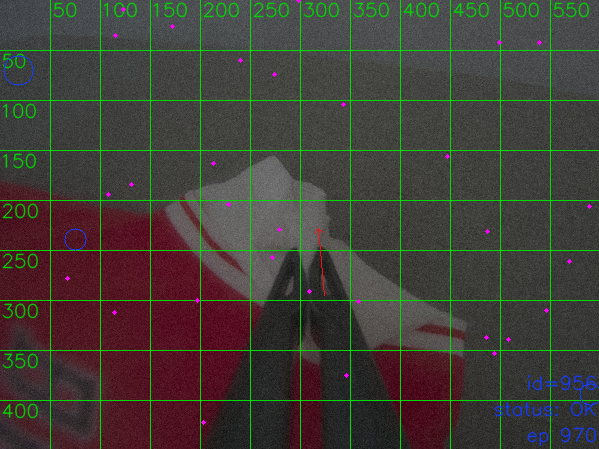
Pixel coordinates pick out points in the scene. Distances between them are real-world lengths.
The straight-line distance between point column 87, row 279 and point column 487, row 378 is 19.6 cm.
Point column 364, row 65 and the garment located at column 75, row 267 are 27.0 cm apart.
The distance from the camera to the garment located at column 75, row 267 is 16.7 cm.
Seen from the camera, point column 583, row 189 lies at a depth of 16.6 cm.
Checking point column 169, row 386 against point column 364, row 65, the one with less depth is point column 169, row 386.
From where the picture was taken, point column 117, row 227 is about 17.8 cm away.
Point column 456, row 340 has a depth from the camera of 12.9 cm.
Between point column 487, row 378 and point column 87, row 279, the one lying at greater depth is point column 87, row 279.
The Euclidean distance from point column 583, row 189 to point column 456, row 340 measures 12.7 cm.
